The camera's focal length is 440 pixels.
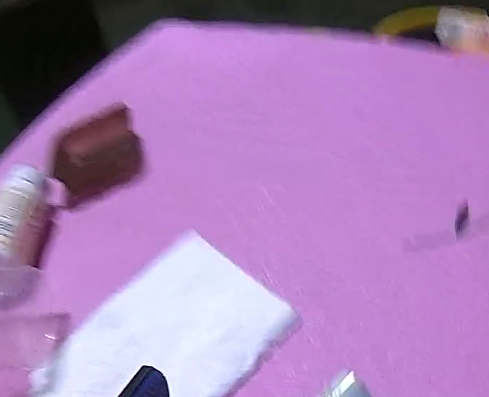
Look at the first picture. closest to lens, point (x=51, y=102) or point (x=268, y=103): Point (x=268, y=103).
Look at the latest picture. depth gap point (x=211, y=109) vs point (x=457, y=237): 0.146 m.
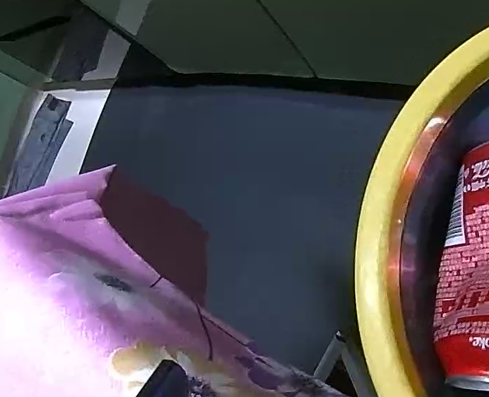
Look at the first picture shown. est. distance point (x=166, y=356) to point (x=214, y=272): 0.052 m.
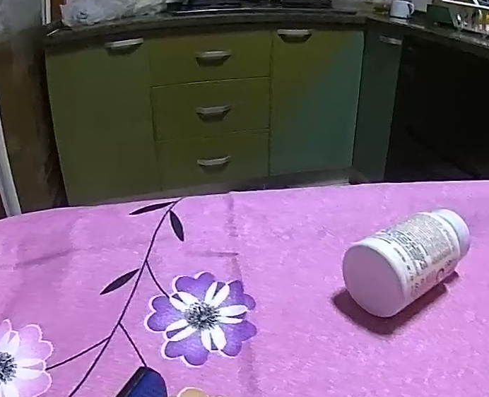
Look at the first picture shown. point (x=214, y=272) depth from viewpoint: 0.227 m.
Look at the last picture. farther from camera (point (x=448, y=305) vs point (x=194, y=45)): Point (x=194, y=45).
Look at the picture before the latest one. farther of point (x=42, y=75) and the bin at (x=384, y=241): Point (x=42, y=75).
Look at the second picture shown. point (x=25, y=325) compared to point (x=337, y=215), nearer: Point (x=25, y=325).
